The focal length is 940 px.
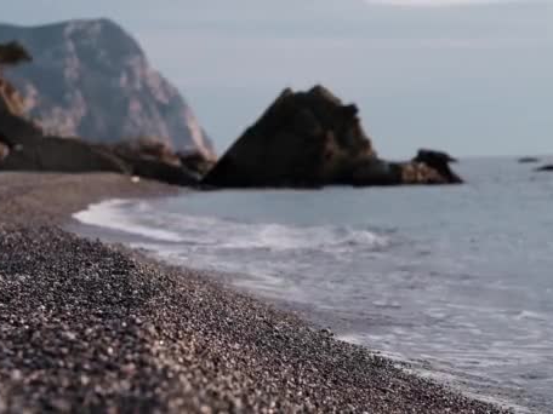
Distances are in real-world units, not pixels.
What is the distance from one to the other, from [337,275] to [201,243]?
19.7ft

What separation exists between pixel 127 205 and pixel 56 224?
42.4 ft

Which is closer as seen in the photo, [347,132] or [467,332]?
[467,332]

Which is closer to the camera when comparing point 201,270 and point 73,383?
point 73,383

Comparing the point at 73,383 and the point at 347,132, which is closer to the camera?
the point at 73,383

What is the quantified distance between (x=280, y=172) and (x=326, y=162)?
295 centimetres

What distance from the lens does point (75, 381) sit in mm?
4893

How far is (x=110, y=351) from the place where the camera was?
5.47 meters

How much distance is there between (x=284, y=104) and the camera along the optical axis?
193 feet

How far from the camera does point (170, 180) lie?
185 ft

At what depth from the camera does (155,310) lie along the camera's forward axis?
27.1 ft

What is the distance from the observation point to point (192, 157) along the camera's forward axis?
73.1 m

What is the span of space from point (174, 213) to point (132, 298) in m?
23.5

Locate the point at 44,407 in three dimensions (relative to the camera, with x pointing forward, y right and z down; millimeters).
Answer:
(4565, -1128, 975)

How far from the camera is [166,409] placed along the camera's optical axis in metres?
4.68

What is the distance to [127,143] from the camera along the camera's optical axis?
239ft

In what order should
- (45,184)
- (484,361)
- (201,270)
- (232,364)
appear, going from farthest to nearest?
1. (45,184)
2. (201,270)
3. (484,361)
4. (232,364)

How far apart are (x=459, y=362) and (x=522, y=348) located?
1.14 meters

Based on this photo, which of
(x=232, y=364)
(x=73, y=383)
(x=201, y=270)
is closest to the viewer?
(x=73, y=383)

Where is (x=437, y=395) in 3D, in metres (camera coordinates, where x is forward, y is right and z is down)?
(8.24, 1.41, 1.65)

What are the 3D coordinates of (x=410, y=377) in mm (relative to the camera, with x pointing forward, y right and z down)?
(8947, 1275, 1622)

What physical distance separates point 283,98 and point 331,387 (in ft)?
173

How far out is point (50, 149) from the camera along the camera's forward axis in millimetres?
51390
